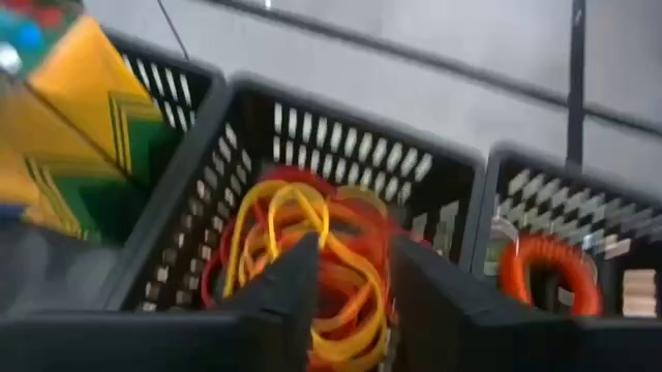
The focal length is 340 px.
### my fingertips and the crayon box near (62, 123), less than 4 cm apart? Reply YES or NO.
NO

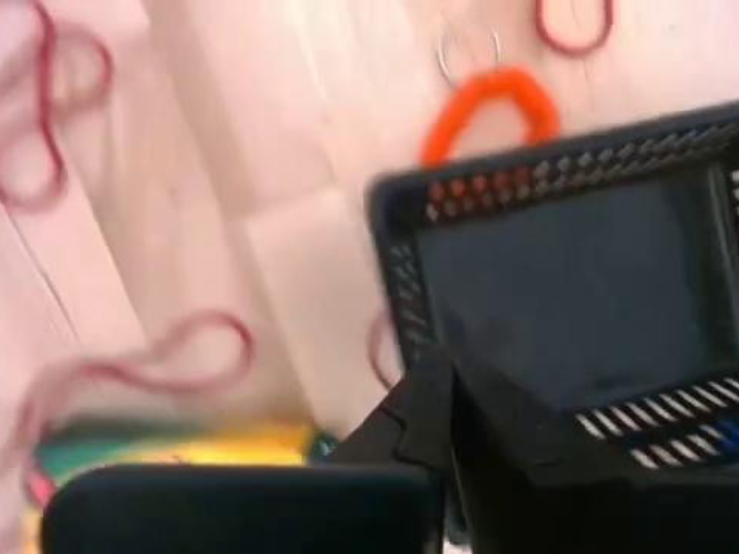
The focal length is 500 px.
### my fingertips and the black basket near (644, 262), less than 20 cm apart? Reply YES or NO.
YES

